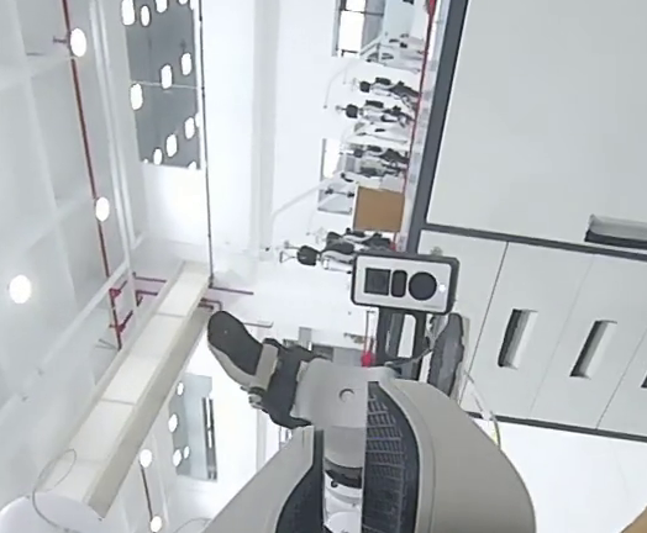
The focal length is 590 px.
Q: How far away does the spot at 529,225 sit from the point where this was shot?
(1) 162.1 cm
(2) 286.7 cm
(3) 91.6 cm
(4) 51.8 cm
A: (3) 91.6 cm
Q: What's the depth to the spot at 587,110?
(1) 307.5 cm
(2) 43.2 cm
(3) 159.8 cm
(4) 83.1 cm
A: (4) 83.1 cm
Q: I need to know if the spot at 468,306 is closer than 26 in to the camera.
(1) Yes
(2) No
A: (2) No
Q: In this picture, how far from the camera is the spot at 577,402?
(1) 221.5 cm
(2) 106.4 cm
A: (2) 106.4 cm
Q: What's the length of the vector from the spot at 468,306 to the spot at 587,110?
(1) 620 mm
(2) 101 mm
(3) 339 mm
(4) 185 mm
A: (3) 339 mm
